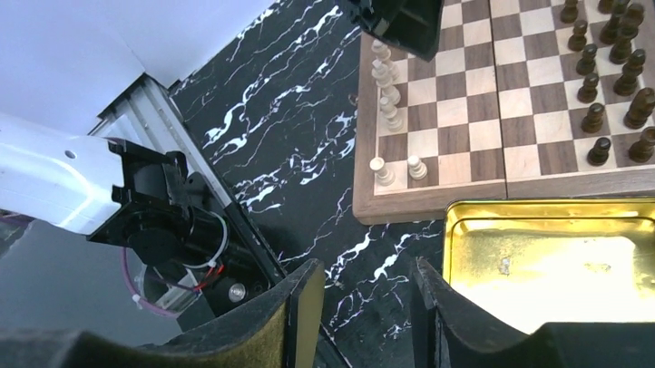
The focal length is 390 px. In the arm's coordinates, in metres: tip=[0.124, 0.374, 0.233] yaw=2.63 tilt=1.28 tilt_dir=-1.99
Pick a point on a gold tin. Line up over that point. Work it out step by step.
Gold tin: pixel (571, 263)
Going straight down, the gripper lands at: (453, 332)
Gap right in the picture ≈ 0.102 m
Gap up in the picture ≈ 0.049 m
Picture right, in the arm's axes = (cos(yaw), sin(yaw)) = (cos(2.63), sin(2.63)) = (-0.872, 0.490)
Picture up, in the arm's axes = (-sin(yaw), cos(yaw)) = (-0.490, -0.872)
Move = gap right * picture right + gap up * picture up = 0.102 * (-0.872, 0.490) + 0.049 * (-0.490, -0.872) = (-0.113, 0.007) m
Goal = tip + move = (0.124, 0.374) + (-0.113, 0.007) = (0.011, 0.381) m
Length of the move = sqrt((-0.113)^2 + 0.007^2) = 0.113 m
Lined up to begin with (within 0.02 m)? 0.113 >= 0.02, so no
